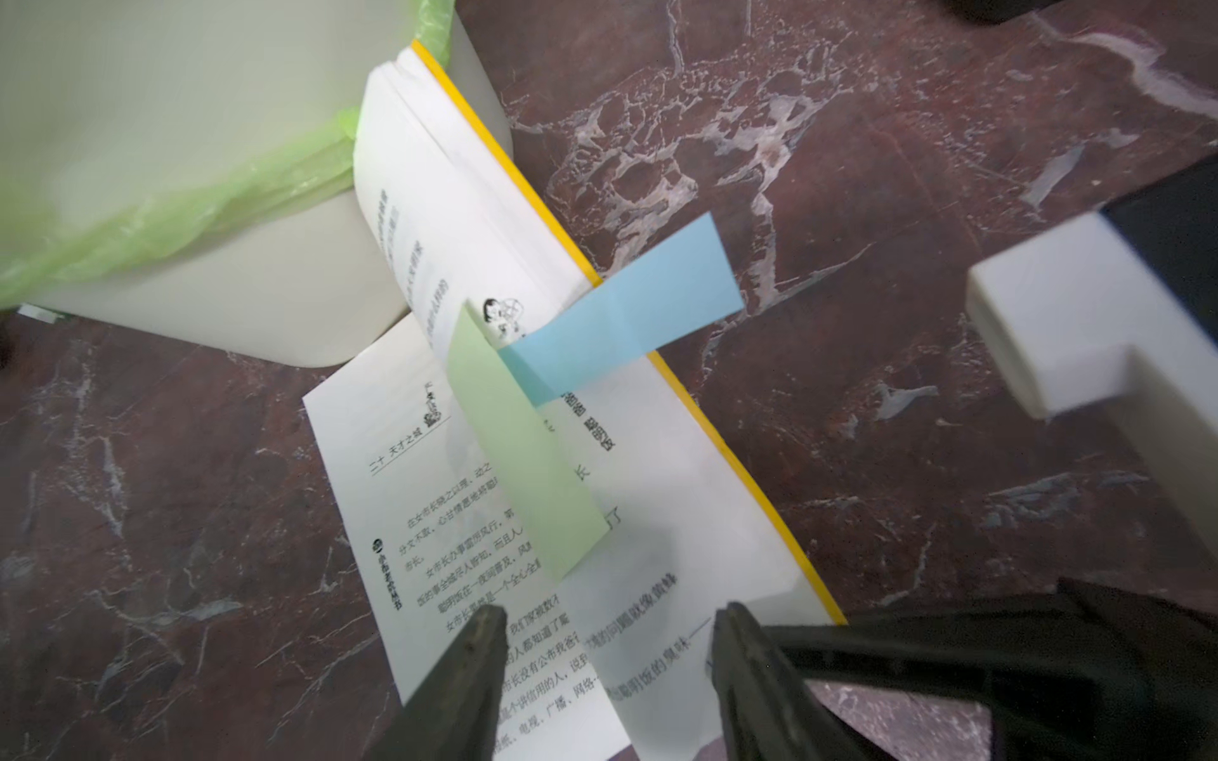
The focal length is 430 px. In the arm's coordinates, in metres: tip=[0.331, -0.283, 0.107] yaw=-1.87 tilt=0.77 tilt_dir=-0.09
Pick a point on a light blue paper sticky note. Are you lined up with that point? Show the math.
Light blue paper sticky note: at (674, 289)
Going straight down, the gripper lands at: (628, 594)
Offset right in the image ≈ 0.020 m
Offset up in the image ≈ 0.066 m
Image right, in the arm's axes = (cos(yaw), sin(yaw)) = (cos(-1.87), sin(-1.87)) = (-0.295, -0.956)
Image up, in the arm's axes = (-sin(yaw), cos(yaw)) = (0.956, -0.295)
Move = offset right × image right + offset up × image up = 0.020 × (-0.295, -0.956) + 0.066 × (0.956, -0.295) = (0.057, -0.039) m
Target = tip + move = (0.331, -0.283) + (0.057, -0.039) = (0.388, -0.322) m
Distance to move = √(0.057² + (-0.039)²) = 0.069 m
Lined up (within 0.02 m)? 0.069 ≥ 0.02, so no
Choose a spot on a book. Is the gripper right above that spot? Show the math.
Book: at (606, 683)
Going straight down, the gripper lands at: (628, 594)
Offset right in the image ≈ -0.008 m
Offset up in the image ≈ -0.024 m
Image right, in the arm's axes = (cos(yaw), sin(yaw)) = (cos(-1.87), sin(-1.87)) = (-0.295, -0.956)
Image up, in the arm's axes = (-sin(yaw), cos(yaw)) = (0.956, -0.295)
Move = offset right × image right + offset up × image up = -0.008 × (-0.295, -0.956) + (-0.024) × (0.956, -0.295) = (-0.021, 0.015) m
Target = tip + move = (0.331, -0.283) + (-0.021, 0.015) = (0.310, -0.268) m
Distance to move = √((-0.021)² + 0.015²) = 0.026 m
Lined up (within 0.02 m)? 0.026 ≥ 0.02, so no
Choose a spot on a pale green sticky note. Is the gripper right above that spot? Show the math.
Pale green sticky note: at (547, 493)
Going straight down, the gripper lands at: (628, 594)
Offset right in the image ≈ -0.023 m
Offset up in the image ≈ 0.027 m
Image right, in the arm's axes = (cos(yaw), sin(yaw)) = (cos(-1.87), sin(-1.87)) = (-0.295, -0.956)
Image up, in the arm's axes = (-sin(yaw), cos(yaw)) = (0.956, -0.295)
Move = offset right × image right + offset up × image up = -0.023 × (-0.295, -0.956) + 0.027 × (0.956, -0.295) = (0.033, 0.014) m
Target = tip + move = (0.331, -0.283) + (0.033, 0.014) = (0.364, -0.269) m
Distance to move = √(0.033² + 0.014²) = 0.036 m
Lined up (within 0.02 m)? 0.036 ≥ 0.02, so no
